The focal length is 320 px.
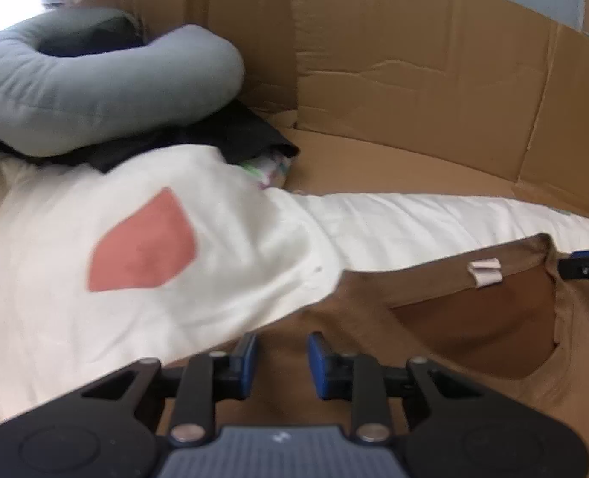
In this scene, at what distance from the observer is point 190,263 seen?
177mm

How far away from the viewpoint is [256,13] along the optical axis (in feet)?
0.982

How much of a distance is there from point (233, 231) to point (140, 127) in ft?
0.379

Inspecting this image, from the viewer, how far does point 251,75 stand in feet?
1.198

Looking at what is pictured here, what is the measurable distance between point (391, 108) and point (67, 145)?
33.5 cm

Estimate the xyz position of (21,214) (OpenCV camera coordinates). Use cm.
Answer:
(-20.7, -2.5, 17.8)

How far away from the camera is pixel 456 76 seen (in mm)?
289

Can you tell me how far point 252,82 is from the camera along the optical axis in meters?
0.372

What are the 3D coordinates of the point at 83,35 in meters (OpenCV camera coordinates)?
(-0.221, -0.230, 0.236)

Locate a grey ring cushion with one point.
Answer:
(92, 93)

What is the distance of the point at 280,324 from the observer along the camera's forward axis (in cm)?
16.0

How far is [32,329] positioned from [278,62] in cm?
36.6

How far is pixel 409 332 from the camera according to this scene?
168mm

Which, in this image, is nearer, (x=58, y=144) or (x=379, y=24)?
(x=58, y=144)

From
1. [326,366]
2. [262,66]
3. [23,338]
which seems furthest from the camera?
[262,66]

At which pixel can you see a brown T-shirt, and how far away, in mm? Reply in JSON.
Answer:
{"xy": [446, 349], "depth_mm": 164}

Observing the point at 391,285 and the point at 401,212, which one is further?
the point at 401,212

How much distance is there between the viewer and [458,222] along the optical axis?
23.7 centimetres

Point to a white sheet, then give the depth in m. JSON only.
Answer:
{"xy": [199, 246], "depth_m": 0.183}

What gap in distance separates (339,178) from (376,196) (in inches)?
2.83
